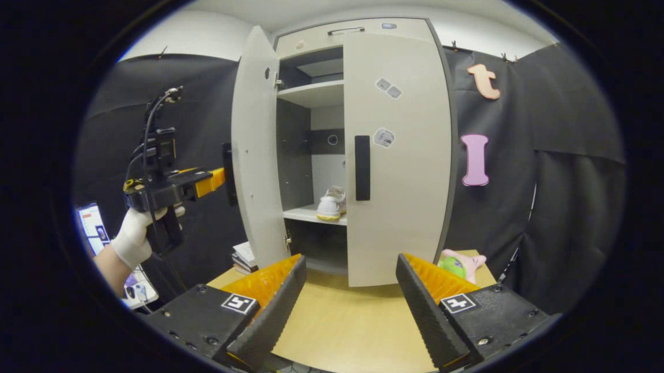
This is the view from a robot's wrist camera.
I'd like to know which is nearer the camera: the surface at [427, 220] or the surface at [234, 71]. surface at [427, 220]
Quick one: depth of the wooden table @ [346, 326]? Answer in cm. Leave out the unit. 40.0
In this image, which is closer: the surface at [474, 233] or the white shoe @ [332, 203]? white shoe @ [332, 203]
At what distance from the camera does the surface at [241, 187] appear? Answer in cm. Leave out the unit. 39.4
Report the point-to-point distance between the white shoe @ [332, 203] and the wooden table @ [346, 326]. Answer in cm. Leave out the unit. 43.8
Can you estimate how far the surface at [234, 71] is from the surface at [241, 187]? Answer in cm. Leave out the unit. 115.6
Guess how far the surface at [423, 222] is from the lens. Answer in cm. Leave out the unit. 42.4
